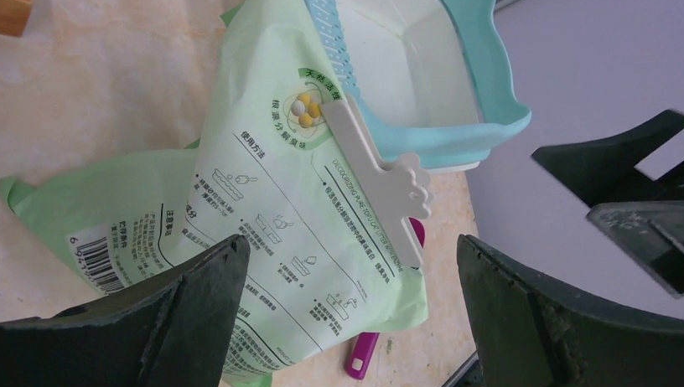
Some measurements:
Distance of the surface at (215,343) relative to the surface at (602,107)? (in inches) A rough figure will do. Just the number.
Answer: 33
For the log: distance between the surface at (498,132) and the surface at (364,251)? (in inches) A rough figure will do. Just the number.
Answer: 13
How far does the camera sit from the surface at (215,343)? (in inches) A rough figure will do. Just the number.
Answer: 4
Depth estimate for the surface at (364,251), please. (in inches) A rough figure will do. Just the number.
Answer: 11
Figure out the depth difference between the surface at (600,47) and the closer surface at (654,184)
(in inches) A rough figure will do. Just the number.
Answer: 16
What's the extra depth of the surface at (498,132) beyond the surface at (47,161)? (in inches) A rough figure will do. Just the number.
Answer: 10
Depth reading at the surface at (602,107)? (in inches) A rough figure will do. Just the number.
Answer: 28
